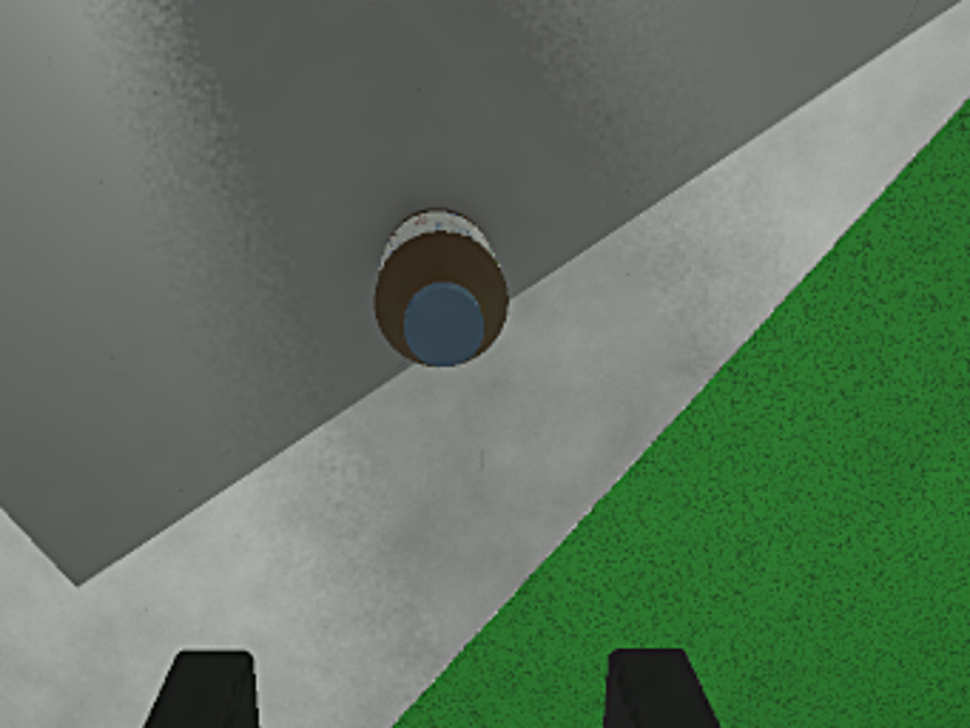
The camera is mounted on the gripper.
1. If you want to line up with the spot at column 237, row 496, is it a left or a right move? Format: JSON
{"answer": "left"}
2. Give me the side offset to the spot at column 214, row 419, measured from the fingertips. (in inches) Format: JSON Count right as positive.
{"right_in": -4.8}
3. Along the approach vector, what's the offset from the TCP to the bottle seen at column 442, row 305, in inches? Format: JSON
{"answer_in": 8.6}
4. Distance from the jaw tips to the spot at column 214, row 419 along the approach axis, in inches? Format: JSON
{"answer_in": 14.1}
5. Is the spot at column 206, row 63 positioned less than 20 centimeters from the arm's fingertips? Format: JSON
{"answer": false}
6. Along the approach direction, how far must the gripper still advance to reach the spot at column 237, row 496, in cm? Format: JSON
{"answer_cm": 36.0}
